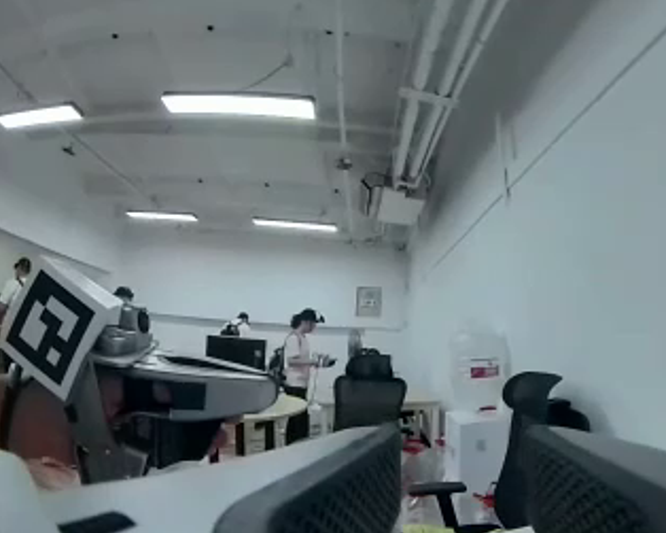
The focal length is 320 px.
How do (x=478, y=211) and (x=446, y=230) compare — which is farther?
(x=446, y=230)

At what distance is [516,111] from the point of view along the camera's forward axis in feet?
5.275

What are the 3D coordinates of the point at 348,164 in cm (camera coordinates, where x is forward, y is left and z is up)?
(319.1, -12.7, 100.8)

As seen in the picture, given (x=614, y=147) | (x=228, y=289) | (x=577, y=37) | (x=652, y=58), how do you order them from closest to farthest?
(x=652, y=58)
(x=614, y=147)
(x=577, y=37)
(x=228, y=289)

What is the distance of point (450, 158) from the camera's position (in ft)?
10.745

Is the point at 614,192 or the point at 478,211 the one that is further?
the point at 478,211

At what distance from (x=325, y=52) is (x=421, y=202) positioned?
1.965m

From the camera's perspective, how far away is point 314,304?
6.397m

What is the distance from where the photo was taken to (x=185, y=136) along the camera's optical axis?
174.13 inches

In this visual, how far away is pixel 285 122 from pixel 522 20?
9.356 ft

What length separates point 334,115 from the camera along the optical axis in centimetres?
365.6

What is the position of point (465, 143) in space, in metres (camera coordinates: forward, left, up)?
(2.743, -1.181, 1.193)

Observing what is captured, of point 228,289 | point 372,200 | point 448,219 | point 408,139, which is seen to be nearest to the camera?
point 408,139

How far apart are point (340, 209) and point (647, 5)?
5.443m

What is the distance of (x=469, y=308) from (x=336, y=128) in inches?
103.44

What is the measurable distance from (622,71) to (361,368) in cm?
226.2

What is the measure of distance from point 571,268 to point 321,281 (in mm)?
5591

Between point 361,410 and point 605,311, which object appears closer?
point 605,311

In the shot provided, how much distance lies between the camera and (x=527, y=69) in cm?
148.1

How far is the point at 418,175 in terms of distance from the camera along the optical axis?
2.994 metres

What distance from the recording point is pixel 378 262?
6.409m

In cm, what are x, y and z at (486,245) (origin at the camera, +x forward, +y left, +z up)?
(201.1, -103.3, 15.6)

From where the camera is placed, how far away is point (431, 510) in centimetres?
139.9
